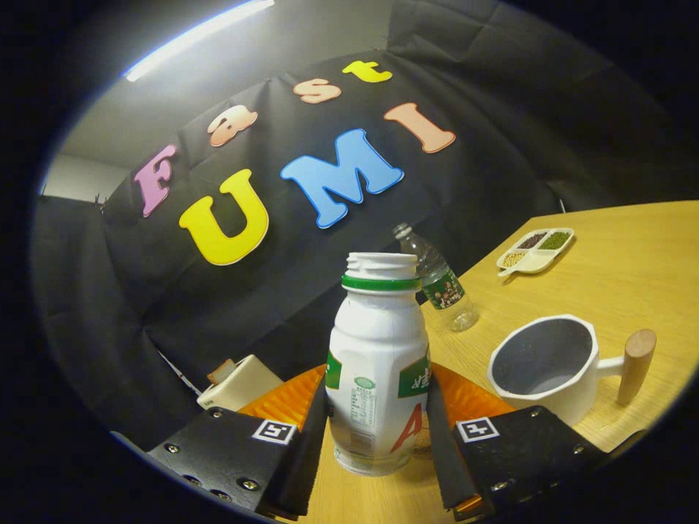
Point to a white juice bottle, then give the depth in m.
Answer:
[377,364], 0.089 m

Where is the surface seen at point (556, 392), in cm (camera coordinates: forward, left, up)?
(6.3, -9.6, -7.2)

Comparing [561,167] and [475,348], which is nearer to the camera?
[475,348]

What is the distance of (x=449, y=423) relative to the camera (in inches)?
2.52

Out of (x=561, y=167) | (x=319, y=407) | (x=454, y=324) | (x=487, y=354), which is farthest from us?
(x=561, y=167)

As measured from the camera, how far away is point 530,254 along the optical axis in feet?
1.21

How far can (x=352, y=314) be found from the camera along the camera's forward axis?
98mm

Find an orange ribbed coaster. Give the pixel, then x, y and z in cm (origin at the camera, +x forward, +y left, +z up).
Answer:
(472, 399), at (7.9, -5.3, -7.1)

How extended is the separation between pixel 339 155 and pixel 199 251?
0.57m

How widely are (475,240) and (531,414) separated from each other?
71.2cm

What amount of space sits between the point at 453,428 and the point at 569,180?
3.264ft

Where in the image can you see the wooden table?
[644, 291]

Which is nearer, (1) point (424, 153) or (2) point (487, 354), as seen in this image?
(2) point (487, 354)

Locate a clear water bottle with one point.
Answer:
[443, 284]

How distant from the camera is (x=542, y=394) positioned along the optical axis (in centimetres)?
6.8

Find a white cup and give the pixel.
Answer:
[549, 364]

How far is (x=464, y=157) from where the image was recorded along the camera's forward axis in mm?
665

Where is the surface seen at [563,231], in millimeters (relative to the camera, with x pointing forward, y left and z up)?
(337, -427, 78)

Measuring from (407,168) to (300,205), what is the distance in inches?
13.75

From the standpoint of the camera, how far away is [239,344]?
67.8 centimetres

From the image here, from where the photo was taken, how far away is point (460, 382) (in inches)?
3.79

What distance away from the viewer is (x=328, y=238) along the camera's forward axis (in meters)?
0.68
